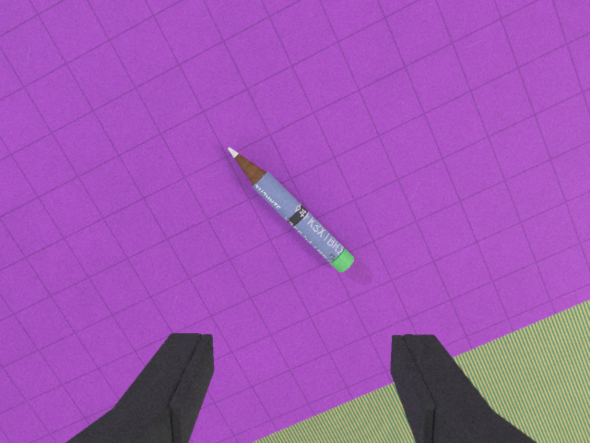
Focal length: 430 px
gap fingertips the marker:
197 millimetres
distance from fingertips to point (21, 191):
292 millimetres
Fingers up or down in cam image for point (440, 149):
up
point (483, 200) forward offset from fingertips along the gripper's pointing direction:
214 millimetres
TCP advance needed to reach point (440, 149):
213 millimetres
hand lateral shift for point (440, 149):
98 millimetres right
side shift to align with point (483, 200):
132 millimetres right
